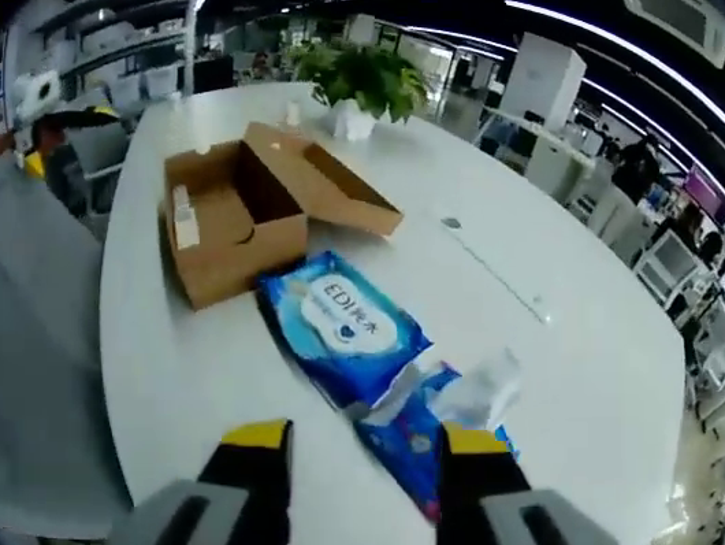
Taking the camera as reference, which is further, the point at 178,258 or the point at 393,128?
the point at 393,128

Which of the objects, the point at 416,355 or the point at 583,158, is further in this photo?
the point at 583,158

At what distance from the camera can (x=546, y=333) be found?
37.2cm

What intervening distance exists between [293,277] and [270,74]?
5895 mm

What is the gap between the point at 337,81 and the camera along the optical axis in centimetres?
58.7

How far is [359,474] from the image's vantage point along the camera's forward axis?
0.210m

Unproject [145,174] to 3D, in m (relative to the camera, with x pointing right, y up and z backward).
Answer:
(-0.516, 0.243, -0.516)

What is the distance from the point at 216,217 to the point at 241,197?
0.221 ft

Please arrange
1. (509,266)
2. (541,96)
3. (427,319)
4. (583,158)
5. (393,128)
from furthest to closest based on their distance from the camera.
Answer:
(541,96), (583,158), (393,128), (509,266), (427,319)

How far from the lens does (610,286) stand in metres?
0.522

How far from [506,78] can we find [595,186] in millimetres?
3693

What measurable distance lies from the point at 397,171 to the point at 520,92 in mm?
5382

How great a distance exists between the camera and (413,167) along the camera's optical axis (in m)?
0.705

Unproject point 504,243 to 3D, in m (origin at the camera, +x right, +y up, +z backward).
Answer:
(0.283, 0.062, -0.528)

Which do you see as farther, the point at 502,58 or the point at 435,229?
the point at 502,58

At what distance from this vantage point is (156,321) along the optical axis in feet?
0.910

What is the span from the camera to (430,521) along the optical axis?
0.596ft

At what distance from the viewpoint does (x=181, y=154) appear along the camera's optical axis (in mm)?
403

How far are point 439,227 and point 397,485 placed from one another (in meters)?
0.425

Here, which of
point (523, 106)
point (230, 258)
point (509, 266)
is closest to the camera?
point (230, 258)

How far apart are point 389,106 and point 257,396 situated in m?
0.747

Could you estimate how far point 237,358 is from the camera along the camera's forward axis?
0.272 m

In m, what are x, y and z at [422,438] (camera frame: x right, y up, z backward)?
(0.046, -0.129, -0.195)
